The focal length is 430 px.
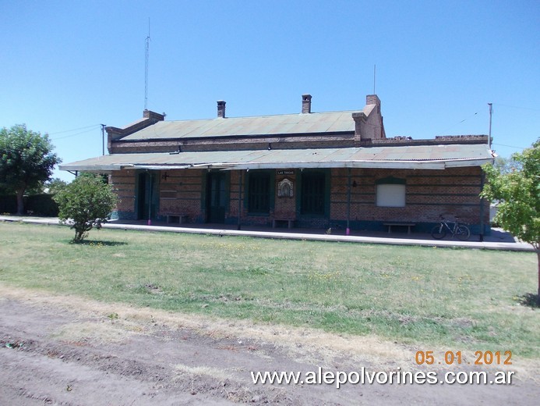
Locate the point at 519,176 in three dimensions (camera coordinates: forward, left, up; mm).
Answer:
(6863, -3950, 414)

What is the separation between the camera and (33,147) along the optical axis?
2853 centimetres

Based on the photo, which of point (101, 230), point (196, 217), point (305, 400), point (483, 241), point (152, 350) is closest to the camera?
point (305, 400)

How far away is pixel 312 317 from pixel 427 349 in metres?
1.58

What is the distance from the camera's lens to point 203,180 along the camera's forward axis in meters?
23.1

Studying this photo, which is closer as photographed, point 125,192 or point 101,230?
point 101,230

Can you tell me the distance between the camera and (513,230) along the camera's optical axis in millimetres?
6859

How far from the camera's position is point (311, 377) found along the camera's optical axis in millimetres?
3945

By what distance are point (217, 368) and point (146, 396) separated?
2.35ft

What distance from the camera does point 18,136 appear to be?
28641 millimetres

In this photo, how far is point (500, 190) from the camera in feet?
22.5

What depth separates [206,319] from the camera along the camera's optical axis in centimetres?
563

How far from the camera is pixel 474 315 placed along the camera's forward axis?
5895 mm

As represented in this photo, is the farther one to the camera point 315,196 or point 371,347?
point 315,196

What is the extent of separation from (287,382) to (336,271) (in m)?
5.56

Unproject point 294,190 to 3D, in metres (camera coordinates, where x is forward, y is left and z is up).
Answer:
(21.12, -1.22, 0.63)

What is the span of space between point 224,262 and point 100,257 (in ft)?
10.0

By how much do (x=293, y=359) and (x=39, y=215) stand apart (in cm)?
3014

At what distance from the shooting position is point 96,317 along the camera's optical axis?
567 centimetres

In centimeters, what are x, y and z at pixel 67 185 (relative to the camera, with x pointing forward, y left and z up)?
(1373, 642, 56)

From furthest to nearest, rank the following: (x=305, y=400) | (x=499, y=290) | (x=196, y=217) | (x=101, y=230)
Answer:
(x=196, y=217)
(x=101, y=230)
(x=499, y=290)
(x=305, y=400)

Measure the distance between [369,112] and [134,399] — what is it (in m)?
22.0

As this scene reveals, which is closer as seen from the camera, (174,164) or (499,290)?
(499,290)
